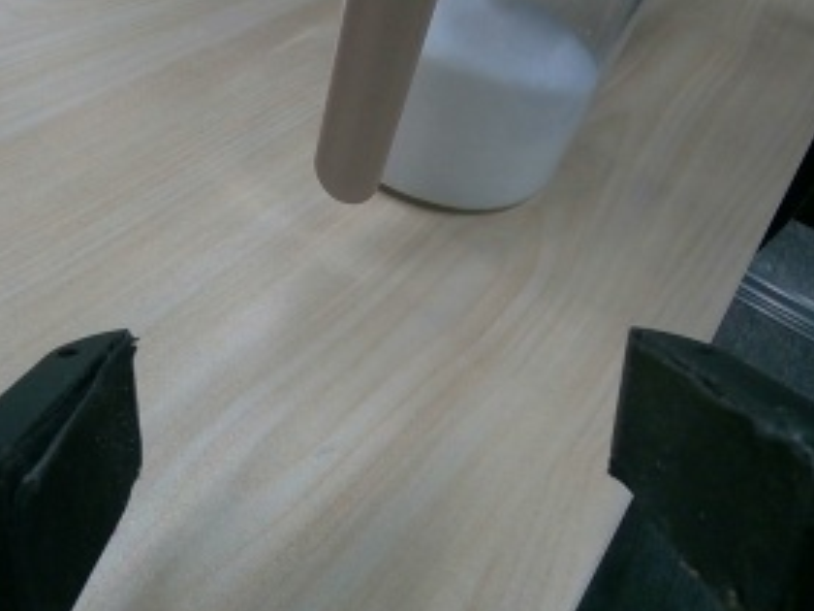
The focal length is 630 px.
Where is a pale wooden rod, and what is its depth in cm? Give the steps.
Location: (373, 85)
Endpoints: (334, 67), (406, 90)
Size in pixels = √((406 - 334)² + (90 - 67)²) = 76 px
Physical size ≈ 1.6 cm
Distance = focal length × physical size / size in pixels = 630 × 1.6 / 76 = 13.3 cm
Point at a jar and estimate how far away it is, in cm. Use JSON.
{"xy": [498, 112], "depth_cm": 16.3}
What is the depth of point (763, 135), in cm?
25.1
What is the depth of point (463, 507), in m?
0.135
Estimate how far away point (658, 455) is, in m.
0.083
